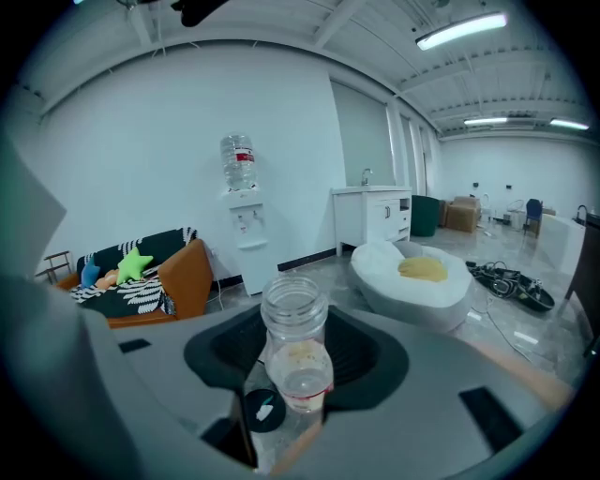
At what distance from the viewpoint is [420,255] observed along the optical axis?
942 mm

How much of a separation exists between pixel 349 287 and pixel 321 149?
4.581ft

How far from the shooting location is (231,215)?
924 mm

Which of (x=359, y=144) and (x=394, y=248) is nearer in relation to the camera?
(x=394, y=248)

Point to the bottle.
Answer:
(296, 347)

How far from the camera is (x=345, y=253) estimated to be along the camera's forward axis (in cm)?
171.3

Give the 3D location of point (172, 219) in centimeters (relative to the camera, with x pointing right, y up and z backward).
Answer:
(-106.1, 13.9, -95.0)

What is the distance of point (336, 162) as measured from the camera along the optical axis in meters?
1.473

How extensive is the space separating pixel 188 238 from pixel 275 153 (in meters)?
1.064

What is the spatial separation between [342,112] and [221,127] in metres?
1.562

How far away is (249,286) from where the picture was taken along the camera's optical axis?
1.070 m

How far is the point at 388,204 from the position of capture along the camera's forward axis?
1290mm

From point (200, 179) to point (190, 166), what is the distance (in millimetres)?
144

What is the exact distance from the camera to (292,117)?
3.835 feet

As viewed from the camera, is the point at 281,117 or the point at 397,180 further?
the point at 397,180

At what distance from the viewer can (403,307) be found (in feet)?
1.841

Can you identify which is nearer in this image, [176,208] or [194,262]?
[194,262]

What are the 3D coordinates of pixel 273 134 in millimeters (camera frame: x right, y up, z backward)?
(-230, 957, -1144)
